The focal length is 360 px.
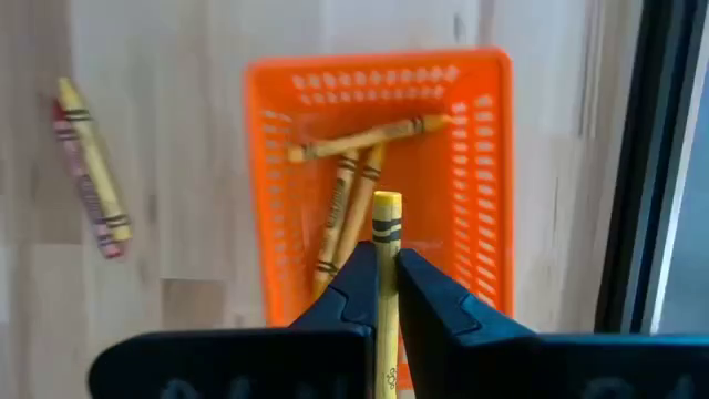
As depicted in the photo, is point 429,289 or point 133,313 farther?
point 133,313

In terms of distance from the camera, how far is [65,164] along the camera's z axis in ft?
0.660

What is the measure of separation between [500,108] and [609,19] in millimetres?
115

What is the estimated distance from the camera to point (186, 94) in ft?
0.653

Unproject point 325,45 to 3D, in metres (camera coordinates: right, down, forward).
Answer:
(-0.020, -0.086, 0.199)

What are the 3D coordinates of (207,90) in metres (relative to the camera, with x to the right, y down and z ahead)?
(-0.085, -0.061, 0.199)

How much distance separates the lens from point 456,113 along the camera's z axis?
190mm

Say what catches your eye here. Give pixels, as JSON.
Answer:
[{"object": "yellow crayon", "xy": [386, 276]}]

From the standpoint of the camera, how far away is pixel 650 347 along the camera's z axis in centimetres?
3.7

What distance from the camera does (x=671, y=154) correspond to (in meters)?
0.206

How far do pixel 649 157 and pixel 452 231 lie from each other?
0.401ft

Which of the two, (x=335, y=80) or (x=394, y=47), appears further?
(x=394, y=47)

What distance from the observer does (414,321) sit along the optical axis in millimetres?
80

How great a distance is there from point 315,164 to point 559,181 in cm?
14.7

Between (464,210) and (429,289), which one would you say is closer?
(429,289)

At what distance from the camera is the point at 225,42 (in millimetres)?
196

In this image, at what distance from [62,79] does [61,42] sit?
2.0cm

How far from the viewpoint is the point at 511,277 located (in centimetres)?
16.9
